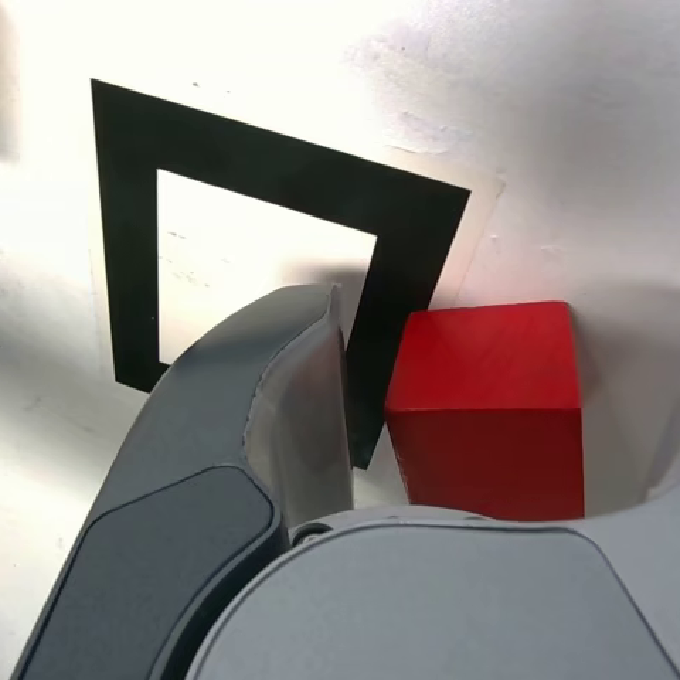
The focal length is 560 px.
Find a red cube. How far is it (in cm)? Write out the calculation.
Position in the image: (489, 410)
Edge pixels: (387, 419), (581, 409)
Apparent span = sqrt((581 - 387)^2 + (419 - 409)^2) = 194 px
True span ≈ 3.9 cm
Distance from the camera = focal length * true span / apparent span = 560 * 3.9 / 194 = 11.3 cm
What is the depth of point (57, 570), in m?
0.322
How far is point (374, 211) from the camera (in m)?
0.137
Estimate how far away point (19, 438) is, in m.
0.246
